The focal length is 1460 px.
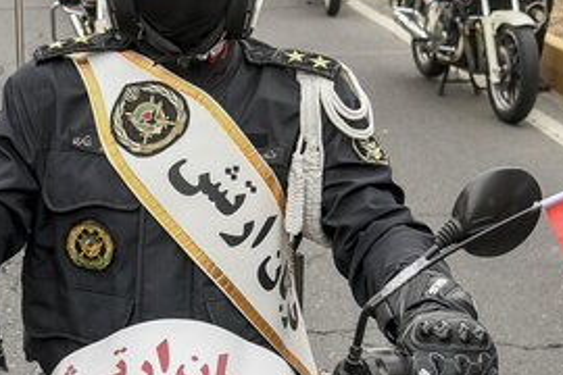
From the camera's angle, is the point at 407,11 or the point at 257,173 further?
the point at 407,11

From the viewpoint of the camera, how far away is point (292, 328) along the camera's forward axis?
2.55 metres

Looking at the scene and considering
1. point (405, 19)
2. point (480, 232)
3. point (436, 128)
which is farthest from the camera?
point (405, 19)

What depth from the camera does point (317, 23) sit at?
43.7 ft

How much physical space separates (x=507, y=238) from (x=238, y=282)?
0.46 meters

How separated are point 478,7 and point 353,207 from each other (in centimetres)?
709

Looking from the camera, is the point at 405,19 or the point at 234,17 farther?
the point at 405,19

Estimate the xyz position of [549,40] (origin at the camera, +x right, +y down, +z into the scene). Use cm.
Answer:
(190, -105, 1053)

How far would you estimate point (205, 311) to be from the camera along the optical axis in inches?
94.7

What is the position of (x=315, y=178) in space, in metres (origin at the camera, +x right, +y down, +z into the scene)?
(0.06, -0.02, 2.51)

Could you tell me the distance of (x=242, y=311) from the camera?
95.5 inches

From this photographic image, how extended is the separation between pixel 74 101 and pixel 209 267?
381 millimetres

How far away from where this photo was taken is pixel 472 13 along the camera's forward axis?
946 cm

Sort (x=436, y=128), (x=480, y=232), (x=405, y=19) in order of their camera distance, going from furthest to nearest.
(x=405, y=19) → (x=436, y=128) → (x=480, y=232)

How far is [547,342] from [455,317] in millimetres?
3227

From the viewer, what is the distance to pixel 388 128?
8746 mm

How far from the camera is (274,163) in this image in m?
2.51

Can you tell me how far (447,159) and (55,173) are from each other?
566cm

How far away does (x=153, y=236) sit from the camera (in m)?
2.41

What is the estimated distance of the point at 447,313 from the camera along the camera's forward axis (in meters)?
2.15

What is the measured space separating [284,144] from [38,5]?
12863mm

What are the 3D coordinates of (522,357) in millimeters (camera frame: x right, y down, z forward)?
(824, 583, 5124)

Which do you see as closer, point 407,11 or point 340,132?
point 340,132
